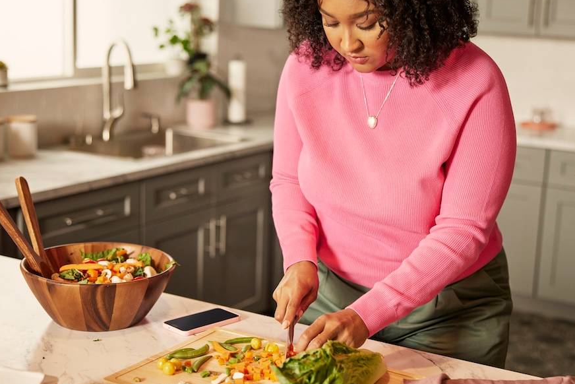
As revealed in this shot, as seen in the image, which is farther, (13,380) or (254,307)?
(254,307)

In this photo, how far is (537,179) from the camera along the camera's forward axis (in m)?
3.99

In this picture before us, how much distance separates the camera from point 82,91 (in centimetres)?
354

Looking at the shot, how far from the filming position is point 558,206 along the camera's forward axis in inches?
156

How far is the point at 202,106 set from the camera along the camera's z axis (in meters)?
3.99

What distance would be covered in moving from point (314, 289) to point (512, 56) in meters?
3.40

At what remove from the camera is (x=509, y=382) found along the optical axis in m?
1.27

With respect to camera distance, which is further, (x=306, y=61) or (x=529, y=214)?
(x=529, y=214)

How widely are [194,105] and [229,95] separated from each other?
0.18m

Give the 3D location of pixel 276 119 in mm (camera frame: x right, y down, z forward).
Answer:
(-24, -162, 1804)

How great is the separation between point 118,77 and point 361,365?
9.26 ft

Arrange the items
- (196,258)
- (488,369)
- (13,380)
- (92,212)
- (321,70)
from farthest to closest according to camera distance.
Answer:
(196,258) → (92,212) → (321,70) → (488,369) → (13,380)

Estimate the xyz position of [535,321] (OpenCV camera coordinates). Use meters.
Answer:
(1.26, 0.66, 4.12)

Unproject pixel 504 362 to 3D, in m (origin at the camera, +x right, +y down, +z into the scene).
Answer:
(0.46, 0.36, 1.72)

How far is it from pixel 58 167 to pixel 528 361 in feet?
7.09

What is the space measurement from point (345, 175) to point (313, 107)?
0.16 m

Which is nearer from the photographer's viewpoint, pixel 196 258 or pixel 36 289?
pixel 36 289

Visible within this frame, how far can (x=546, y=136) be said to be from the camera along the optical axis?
4.12 meters

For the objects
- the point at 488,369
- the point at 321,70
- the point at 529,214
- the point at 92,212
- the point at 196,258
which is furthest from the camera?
the point at 529,214

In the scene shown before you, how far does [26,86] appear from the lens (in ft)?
11.0

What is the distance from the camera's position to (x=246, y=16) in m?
4.21

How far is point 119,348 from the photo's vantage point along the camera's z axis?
1.40 metres

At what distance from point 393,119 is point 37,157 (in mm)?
1926
